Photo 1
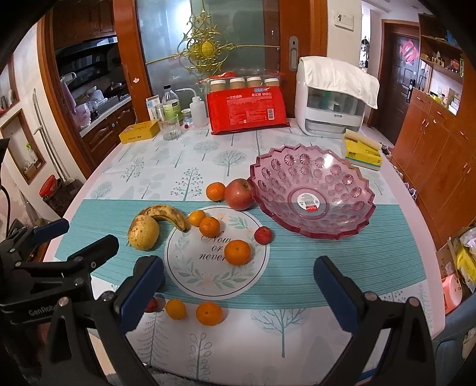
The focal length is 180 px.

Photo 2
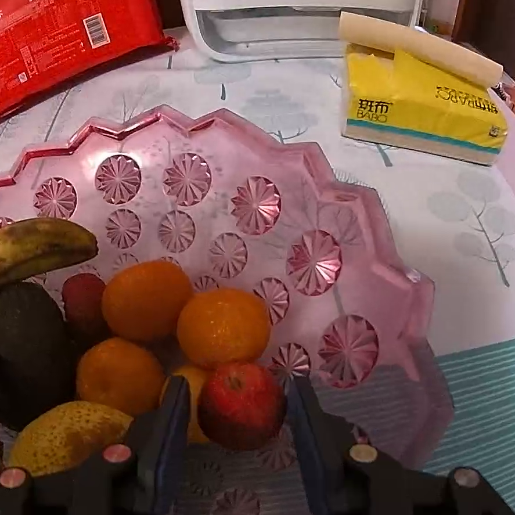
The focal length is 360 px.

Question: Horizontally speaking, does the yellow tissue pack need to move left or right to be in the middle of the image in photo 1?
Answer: Right.

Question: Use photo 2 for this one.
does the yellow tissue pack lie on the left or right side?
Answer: Right.

